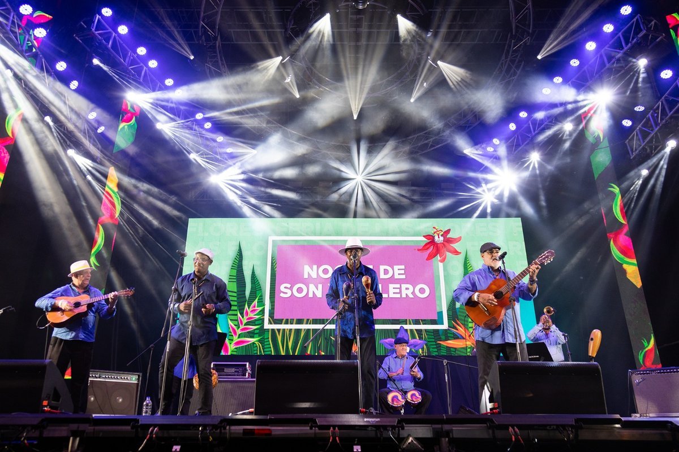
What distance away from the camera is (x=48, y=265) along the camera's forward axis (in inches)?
334

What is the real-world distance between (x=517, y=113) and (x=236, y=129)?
623 cm

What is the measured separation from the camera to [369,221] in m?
11.4

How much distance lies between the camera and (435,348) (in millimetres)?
10141

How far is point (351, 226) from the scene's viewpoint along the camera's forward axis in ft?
37.3

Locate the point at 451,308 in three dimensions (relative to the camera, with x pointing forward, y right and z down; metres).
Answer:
(10.52, 2.38, 1.75)

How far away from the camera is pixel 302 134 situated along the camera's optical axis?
36.7 ft

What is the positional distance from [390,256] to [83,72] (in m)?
6.97

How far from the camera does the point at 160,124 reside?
1065 cm

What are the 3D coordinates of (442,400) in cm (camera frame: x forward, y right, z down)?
(921, 191, 326)

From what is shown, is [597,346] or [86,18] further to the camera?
[86,18]

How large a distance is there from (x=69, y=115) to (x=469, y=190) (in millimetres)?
8715

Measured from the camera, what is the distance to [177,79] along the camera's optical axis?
10.0 metres

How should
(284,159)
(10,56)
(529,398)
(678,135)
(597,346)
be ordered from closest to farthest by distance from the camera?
(529,398), (597,346), (10,56), (678,135), (284,159)

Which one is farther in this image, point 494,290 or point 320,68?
point 320,68

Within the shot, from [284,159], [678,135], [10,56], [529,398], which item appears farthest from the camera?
[284,159]

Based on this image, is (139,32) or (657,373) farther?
(139,32)

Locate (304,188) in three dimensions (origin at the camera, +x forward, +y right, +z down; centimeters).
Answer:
(1209, -85, -92)

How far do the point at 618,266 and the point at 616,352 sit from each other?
1738 mm

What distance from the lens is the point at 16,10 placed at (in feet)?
23.5

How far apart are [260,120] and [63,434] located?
8588 mm

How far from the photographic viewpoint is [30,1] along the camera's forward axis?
24.0 ft

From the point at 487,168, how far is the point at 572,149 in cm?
192
